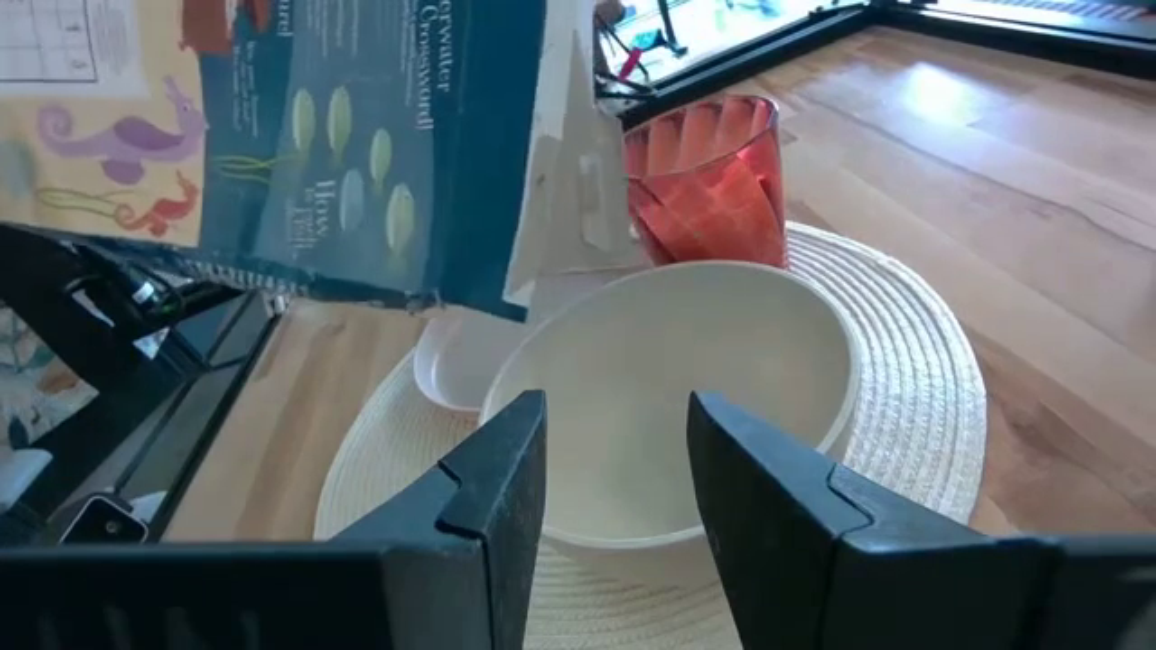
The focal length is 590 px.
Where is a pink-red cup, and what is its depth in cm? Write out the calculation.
Pixel: (708, 176)
Edge pixels: (629, 189), (780, 178)
Apparent size = sqrt((780 - 629)^2 + (189 - 178)^2) = 151 px
Real size: about 7.4 cm
Distance from the camera = focal length * real size / apparent size = 590 * 7.4 / 151 = 28.9 cm
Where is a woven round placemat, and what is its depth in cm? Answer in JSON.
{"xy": [904, 407], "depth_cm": 26.1}
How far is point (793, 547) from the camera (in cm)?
6.7
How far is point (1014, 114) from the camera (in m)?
0.412
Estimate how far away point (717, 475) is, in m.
0.089
